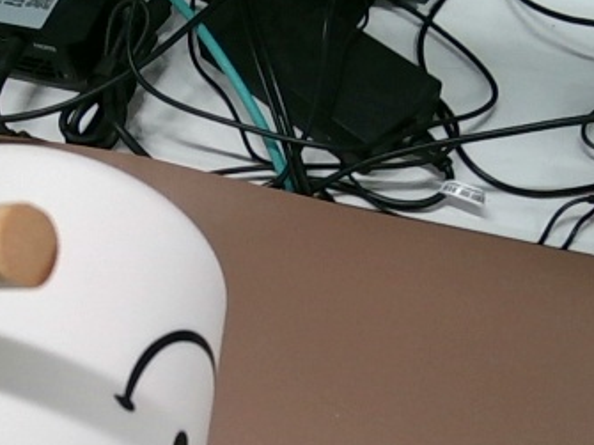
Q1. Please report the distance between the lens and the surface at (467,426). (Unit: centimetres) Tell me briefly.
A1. Relative to the camera, the surface at (467,426) sits at a depth of 40.2 centimetres.

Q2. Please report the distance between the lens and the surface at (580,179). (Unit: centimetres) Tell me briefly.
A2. Relative to the camera, the surface at (580,179) sits at a depth of 51.7 centimetres.

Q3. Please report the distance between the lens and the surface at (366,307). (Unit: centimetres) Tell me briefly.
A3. Relative to the camera, the surface at (366,307) sits at a depth of 44.3 centimetres.

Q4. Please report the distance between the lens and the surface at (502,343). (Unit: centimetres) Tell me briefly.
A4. Relative to the camera, the surface at (502,343) sits at a depth of 43.4 centimetres.

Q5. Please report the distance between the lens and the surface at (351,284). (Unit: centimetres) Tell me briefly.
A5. Relative to the camera, the surface at (351,284) sits at a depth of 45.1 centimetres.

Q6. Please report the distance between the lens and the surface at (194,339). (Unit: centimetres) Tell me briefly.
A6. Relative to the camera, the surface at (194,339) sits at a depth of 13.9 centimetres.

